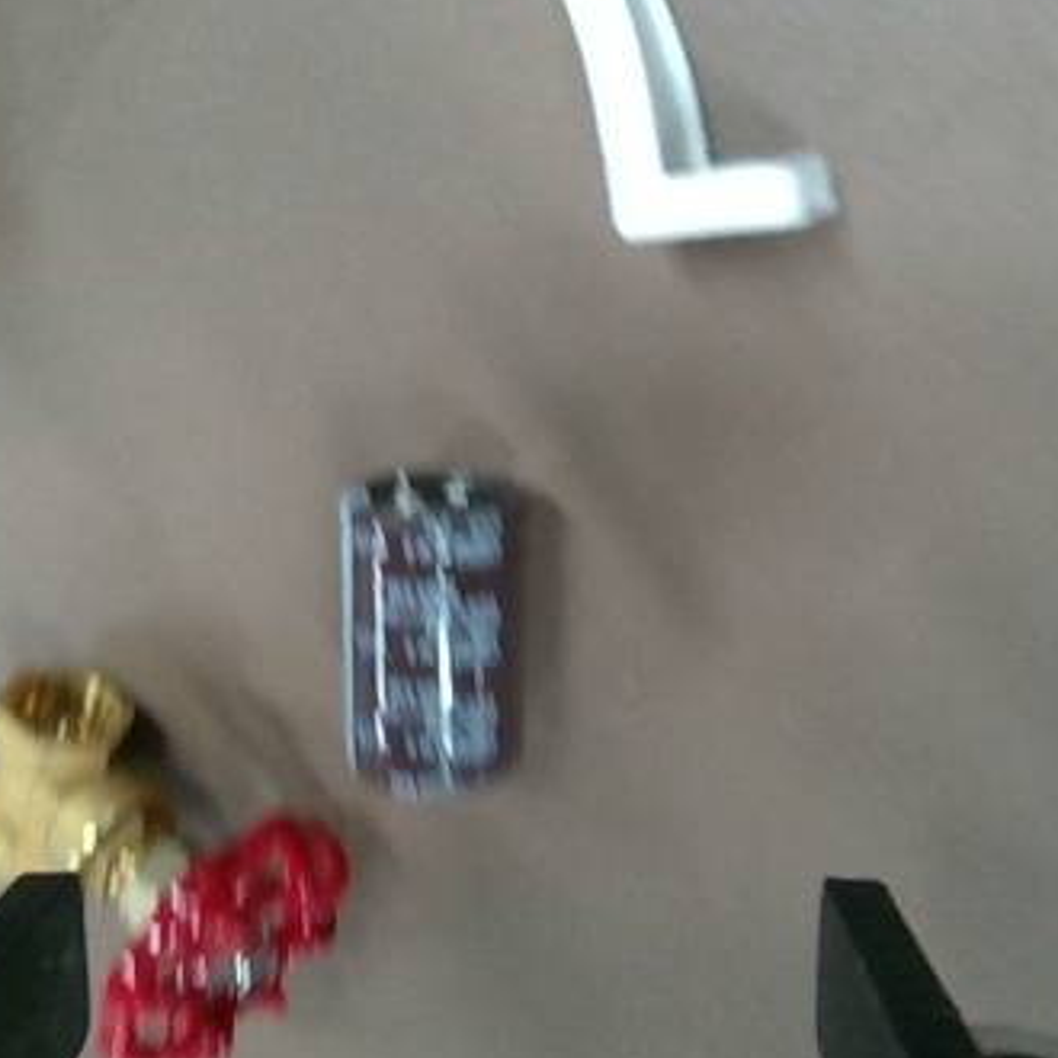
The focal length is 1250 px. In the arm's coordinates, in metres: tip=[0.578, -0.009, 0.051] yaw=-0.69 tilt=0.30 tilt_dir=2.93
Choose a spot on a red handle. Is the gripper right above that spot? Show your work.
Red handle: at (226, 944)
Where the gripper would land: (560, 753)
Error right in the image ≈ -0.047 m
Error up in the image ≈ -0.022 m
Image right, in the arm's axes = (cos(yaw), sin(yaw)) = (cos(-0.69), sin(-0.69)) = (0.771, -0.637)
Image up, in the arm's axes = (-sin(yaw), cos(yaw)) = (0.637, 0.771)
Move = error right × image right + error up × image up = -0.047 × (0.771, -0.637) + (-0.022) × (0.637, 0.771) = (-0.050, 0.013) m
Target = tip + move = (0.578, -0.009) + (-0.050, 0.013) = (0.528, 0.004) m
Length of the move = √((-0.050)² + 0.013²) = 0.052 m
Lined up (within 0.02 m)? 0.052 ≥ 0.02, so no
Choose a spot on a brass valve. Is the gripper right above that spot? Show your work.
Brass valve: at (68, 793)
Where the gripper would land: (560, 753)
Error right in the image ≈ -0.088 m
Error up in the image ≈ -0.009 m
Image right, in the arm's axes = (cos(yaw), sin(yaw)) = (cos(-0.69), sin(-0.69)) = (0.771, -0.637)
Image up, in the arm's axes = (-sin(yaw), cos(yaw)) = (0.637, 0.771)
Move = error right × image right + error up × image up = -0.088 × (0.771, -0.637) + (-0.009) × (0.637, 0.771) = (-0.074, 0.049) m
Target = tip + move = (0.578, -0.009) + (-0.074, 0.049) = (0.504, 0.040) m
Length of the move = √((-0.074)² + 0.049²) = 0.089 m
Lined up (within 0.02 m)? 0.089 ≥ 0.02, so no
